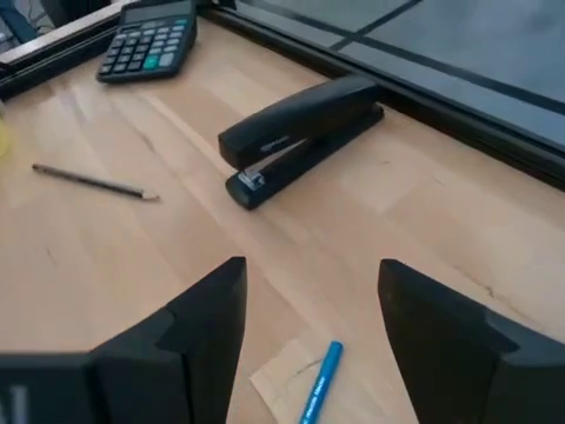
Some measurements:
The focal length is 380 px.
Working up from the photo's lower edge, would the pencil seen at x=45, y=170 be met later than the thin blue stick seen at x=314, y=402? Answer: Yes
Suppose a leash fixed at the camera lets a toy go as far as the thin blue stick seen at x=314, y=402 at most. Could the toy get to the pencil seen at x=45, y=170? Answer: No
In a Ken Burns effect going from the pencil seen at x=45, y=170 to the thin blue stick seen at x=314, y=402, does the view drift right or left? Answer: Right
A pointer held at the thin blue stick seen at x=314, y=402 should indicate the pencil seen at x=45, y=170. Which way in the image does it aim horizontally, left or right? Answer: Left
